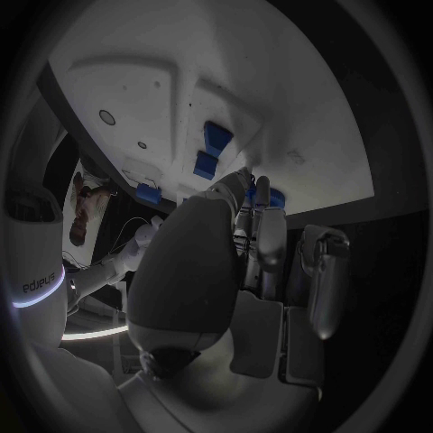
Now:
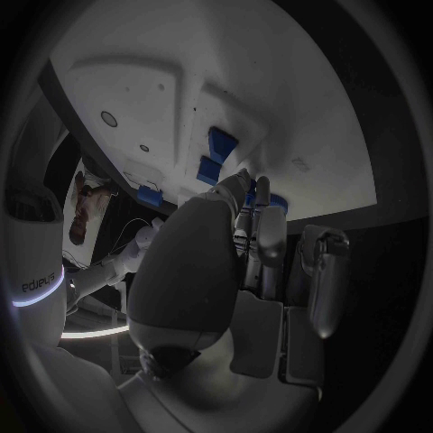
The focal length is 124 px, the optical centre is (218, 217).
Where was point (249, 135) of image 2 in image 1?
[243, 129]
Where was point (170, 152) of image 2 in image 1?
[168, 149]
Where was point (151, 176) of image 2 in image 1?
[149, 173]
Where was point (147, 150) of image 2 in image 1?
[145, 147]
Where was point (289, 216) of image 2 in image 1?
[286, 210]
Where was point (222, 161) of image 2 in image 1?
[218, 154]
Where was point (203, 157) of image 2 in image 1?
[199, 152]
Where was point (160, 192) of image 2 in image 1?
[158, 189]
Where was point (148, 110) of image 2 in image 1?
[145, 107]
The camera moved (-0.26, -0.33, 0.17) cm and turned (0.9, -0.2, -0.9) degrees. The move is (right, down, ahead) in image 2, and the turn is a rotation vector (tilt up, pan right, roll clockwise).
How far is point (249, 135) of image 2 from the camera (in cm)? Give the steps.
Match in image 1: (243, 129)
Lens distortion: too large to triangulate
Depth by eye ≈ 8.3 cm
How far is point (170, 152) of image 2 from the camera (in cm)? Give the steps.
Match in image 1: (168, 149)
Lens distortion: too large to triangulate
Depth by eye ≈ 12.9 cm
